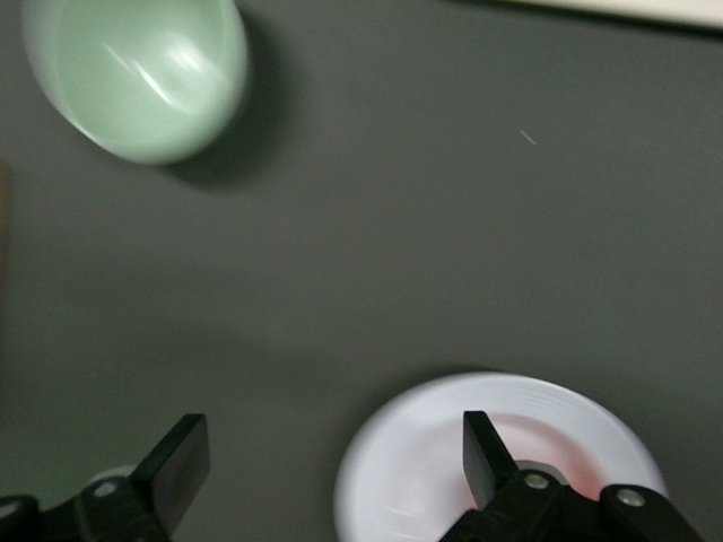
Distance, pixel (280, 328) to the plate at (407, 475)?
14.7 cm

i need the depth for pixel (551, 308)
31.2 cm

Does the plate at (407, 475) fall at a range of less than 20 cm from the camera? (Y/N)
N

